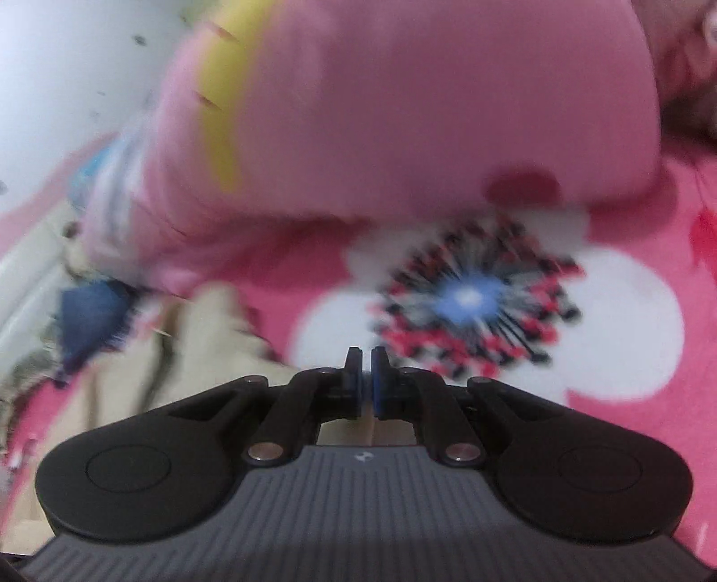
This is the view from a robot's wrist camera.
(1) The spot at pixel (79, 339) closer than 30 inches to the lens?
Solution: yes
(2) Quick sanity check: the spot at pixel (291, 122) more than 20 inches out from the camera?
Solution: no
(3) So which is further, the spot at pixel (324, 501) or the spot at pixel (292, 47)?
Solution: the spot at pixel (292, 47)
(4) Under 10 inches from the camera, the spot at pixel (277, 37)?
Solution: yes
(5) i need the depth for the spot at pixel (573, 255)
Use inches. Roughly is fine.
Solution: 6 inches
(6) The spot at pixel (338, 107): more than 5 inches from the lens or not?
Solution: yes
